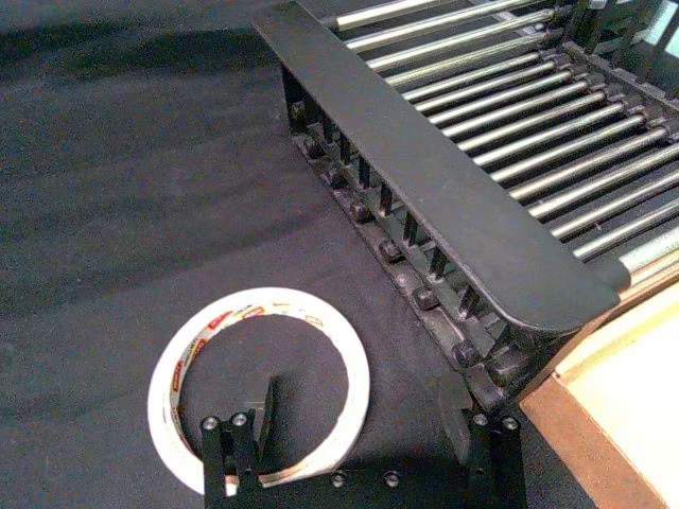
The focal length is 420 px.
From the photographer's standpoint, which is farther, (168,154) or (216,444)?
(168,154)

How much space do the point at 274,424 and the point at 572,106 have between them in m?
0.278

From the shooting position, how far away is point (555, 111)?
0.280m

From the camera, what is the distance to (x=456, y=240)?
0.374ft

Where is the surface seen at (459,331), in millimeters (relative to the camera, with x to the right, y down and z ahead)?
(51, 31, 180)

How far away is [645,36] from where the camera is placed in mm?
286

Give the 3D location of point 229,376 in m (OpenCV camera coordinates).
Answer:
(-0.049, 0.051, 0.182)

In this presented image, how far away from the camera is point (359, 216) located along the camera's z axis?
0.220 meters

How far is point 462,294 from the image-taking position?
175 millimetres

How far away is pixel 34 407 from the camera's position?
6.92 inches

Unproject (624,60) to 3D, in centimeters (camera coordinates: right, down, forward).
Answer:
(20.2, -14.3, 29.6)

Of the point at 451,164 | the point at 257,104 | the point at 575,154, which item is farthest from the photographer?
the point at 257,104

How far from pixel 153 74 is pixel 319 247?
0.238 meters

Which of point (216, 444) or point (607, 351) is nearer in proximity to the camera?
point (216, 444)

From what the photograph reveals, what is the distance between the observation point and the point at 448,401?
0.163 m

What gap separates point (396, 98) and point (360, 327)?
101 millimetres

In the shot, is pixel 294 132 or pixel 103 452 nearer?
pixel 103 452

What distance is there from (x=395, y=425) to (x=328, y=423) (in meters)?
0.027

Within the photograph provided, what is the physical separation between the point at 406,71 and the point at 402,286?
0.173 m

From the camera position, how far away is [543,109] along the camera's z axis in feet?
0.965

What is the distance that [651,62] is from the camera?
0.890 ft

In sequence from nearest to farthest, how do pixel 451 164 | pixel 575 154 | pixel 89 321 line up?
pixel 451 164
pixel 89 321
pixel 575 154
